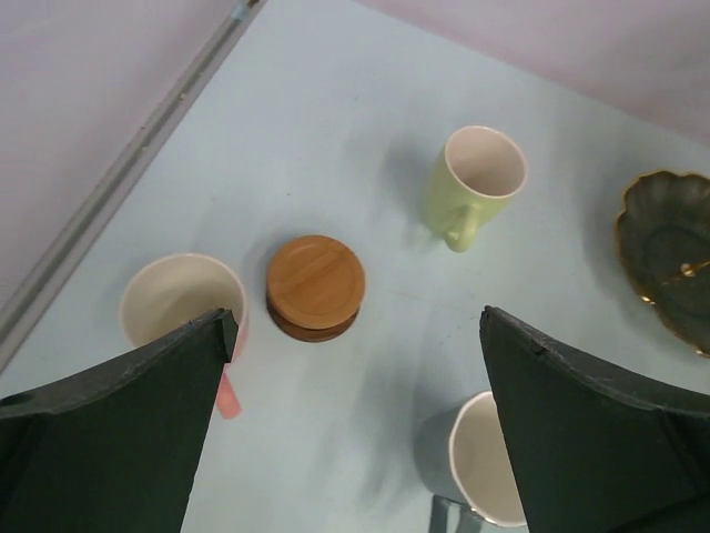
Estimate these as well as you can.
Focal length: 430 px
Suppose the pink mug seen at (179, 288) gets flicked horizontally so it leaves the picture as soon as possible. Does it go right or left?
Left.

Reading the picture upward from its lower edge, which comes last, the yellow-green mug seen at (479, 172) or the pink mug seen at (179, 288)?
The yellow-green mug.

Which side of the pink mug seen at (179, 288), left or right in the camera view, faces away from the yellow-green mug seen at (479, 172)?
Left.

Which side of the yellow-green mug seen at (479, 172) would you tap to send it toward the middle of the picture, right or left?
Right.

